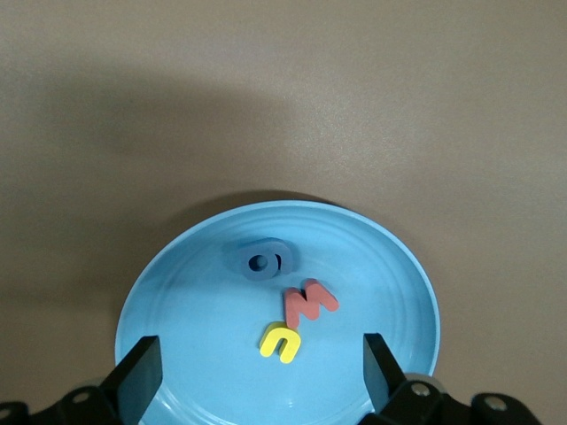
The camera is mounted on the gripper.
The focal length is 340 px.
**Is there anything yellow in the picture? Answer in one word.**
Yes

**What is the Euclidean distance between the light blue plate at pixel [178, 293] and the spot at pixel [460, 244] in cm? Round it.**
19

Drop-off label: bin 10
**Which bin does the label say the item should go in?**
Bin 10

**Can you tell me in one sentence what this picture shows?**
A light blue plate holding a few colourful letter-like shapes sits on a plain tan surface, with two black gripper fingers reaching in from the bottom edge.

**Estimate the camera's range to the light blue plate at pixel [178, 293]. Answer in cm. Round it.**
21

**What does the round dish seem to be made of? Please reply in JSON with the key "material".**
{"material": "plastic"}

**Work out which of the spot at pixel [192, 23] and the spot at pixel [192, 281] is closer to the camera.**
spot at pixel [192, 23]

